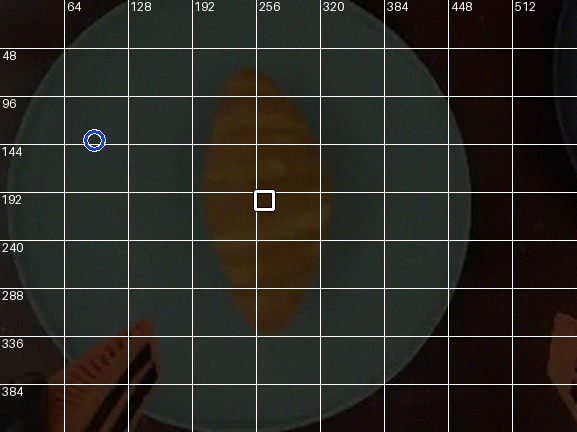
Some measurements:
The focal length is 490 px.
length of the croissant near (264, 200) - 13.6 cm
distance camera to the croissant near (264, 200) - 24.4 cm
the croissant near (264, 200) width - 6.6 cm
